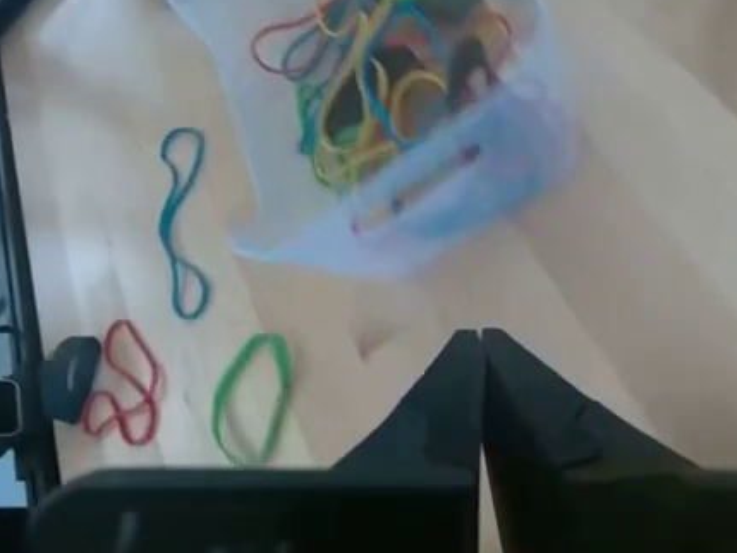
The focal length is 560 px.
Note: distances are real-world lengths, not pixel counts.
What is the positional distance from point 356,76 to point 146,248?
0.184 metres

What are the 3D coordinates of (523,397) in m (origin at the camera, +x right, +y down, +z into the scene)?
(0.021, 0.016, 0.074)

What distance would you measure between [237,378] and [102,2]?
392mm

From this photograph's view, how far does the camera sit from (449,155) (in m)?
0.258

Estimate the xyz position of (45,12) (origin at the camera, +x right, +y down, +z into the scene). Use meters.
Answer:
(-0.312, -0.257, 0.568)

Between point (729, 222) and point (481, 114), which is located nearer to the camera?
point (729, 222)

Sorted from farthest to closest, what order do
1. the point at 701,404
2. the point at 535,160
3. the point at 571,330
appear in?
the point at 535,160 > the point at 571,330 > the point at 701,404

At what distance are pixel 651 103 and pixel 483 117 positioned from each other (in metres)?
0.073

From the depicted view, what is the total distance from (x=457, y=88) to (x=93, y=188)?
305 mm

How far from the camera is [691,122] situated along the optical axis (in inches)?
8.12

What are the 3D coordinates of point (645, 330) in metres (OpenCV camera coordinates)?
(0.103, 0.020, 0.198)

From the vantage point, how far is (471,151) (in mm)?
254

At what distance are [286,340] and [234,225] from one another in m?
0.085

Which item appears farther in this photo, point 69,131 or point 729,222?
point 69,131

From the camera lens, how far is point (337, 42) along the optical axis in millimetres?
324

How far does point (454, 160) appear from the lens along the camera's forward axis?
0.257 m

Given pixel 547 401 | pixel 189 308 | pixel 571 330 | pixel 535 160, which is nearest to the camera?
pixel 547 401

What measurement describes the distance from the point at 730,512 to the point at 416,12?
28.1cm

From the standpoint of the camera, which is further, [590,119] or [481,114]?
[481,114]

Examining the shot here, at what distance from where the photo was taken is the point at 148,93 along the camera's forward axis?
428 millimetres

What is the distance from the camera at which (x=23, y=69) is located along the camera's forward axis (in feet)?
1.853

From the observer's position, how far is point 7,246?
0.483 meters

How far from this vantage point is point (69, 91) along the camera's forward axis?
499 millimetres
